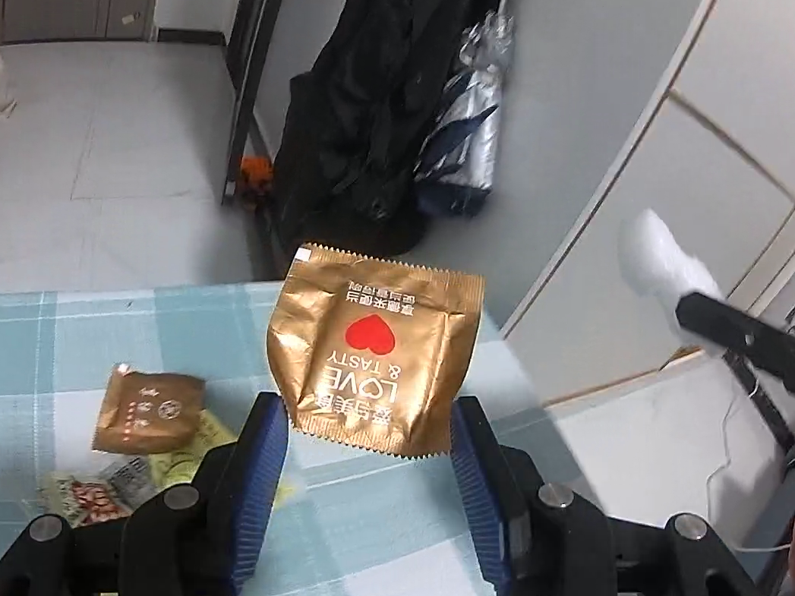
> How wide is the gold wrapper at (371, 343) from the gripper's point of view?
roughly 0.053 metres
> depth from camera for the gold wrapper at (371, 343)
Close to 0.119 metres.
